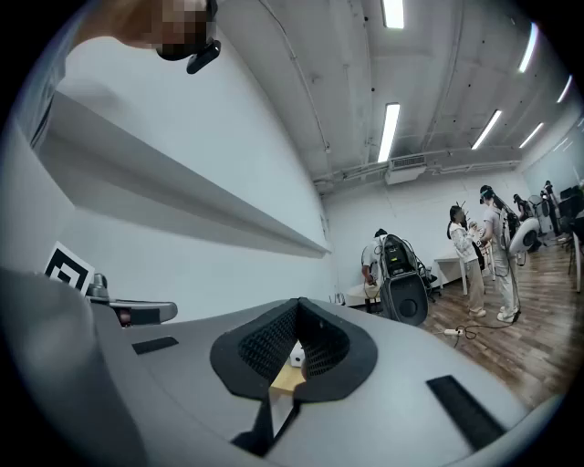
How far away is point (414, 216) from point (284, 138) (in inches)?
130.99

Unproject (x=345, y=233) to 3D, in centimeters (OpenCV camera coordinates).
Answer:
(123.0, 7.1, 332.4)

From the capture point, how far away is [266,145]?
938 millimetres

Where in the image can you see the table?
(286,380)

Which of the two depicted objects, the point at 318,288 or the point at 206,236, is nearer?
the point at 206,236

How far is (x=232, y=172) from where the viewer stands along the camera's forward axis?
1.692ft

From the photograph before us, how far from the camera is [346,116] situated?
167.1 centimetres

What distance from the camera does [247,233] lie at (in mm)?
781

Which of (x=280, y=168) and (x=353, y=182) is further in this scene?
(x=353, y=182)

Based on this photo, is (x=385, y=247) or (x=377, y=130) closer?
(x=385, y=247)

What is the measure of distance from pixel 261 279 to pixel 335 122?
92.48 inches

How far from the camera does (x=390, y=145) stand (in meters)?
1.756

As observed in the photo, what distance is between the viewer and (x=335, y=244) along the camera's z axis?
11.024 ft

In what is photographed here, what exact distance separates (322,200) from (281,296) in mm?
3208

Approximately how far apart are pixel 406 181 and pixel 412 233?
1.297m

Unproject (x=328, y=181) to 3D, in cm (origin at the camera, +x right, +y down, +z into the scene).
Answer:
(74.0, -115.7, 304.1)

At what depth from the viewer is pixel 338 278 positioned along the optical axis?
3.135m

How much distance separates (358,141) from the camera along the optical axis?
7.028 feet
